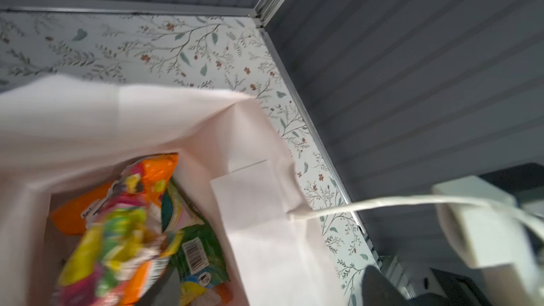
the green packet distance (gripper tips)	17.1 centimeters
